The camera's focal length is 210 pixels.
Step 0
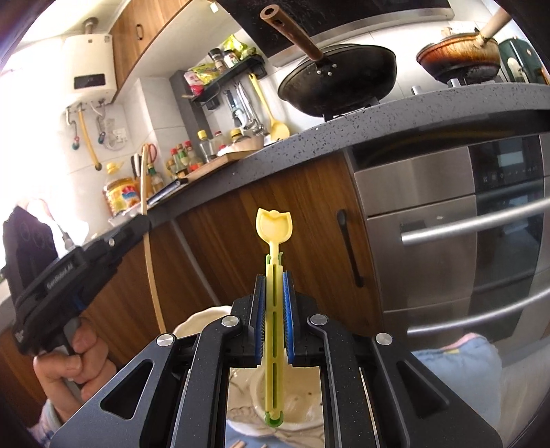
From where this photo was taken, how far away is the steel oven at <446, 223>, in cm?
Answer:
23.5 cm
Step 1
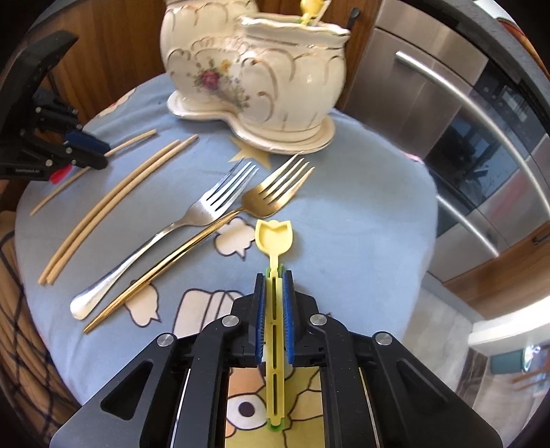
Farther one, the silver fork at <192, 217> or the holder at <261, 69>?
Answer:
the silver fork
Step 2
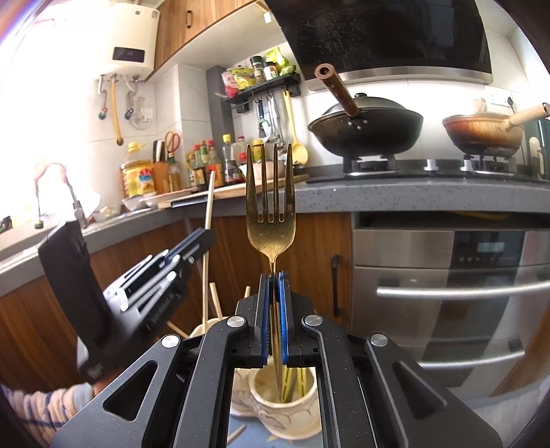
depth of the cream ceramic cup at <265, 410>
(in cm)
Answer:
17.0 cm
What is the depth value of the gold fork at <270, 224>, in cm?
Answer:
13.1 cm
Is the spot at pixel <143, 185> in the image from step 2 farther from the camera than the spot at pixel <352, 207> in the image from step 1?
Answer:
yep
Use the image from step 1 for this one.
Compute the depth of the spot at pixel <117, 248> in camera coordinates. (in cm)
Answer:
12.6 cm
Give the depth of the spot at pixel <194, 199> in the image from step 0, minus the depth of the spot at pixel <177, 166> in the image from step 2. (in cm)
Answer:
-48.6 cm
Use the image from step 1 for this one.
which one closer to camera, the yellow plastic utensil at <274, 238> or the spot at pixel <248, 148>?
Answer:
the yellow plastic utensil at <274, 238>
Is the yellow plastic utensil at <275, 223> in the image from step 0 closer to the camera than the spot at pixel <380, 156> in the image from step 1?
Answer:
yep
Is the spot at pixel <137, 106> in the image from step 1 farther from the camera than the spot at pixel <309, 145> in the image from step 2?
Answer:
nope
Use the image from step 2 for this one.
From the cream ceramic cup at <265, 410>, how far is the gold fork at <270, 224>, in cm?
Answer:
20.8 cm
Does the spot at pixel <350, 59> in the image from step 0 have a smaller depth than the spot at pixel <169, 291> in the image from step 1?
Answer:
nope
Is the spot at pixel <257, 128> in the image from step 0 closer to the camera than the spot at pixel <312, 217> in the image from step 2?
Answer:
nope
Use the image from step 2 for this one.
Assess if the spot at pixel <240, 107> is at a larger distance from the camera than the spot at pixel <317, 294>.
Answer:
yep
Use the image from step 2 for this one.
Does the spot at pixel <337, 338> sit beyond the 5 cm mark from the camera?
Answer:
yep
